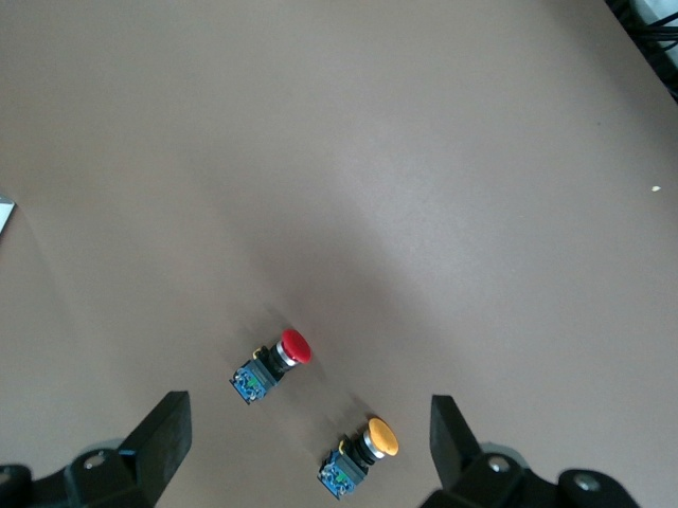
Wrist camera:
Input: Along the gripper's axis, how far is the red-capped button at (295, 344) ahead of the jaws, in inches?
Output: 9.2
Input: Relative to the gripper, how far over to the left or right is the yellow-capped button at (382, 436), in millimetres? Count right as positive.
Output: 53
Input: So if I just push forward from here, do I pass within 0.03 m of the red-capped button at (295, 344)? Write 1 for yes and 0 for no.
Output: 0
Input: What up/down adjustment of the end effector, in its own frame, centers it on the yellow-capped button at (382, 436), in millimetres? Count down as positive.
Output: 141
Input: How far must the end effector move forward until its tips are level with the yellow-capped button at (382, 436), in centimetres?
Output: 21.6
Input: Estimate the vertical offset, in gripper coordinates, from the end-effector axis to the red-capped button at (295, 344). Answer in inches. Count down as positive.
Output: 2.1
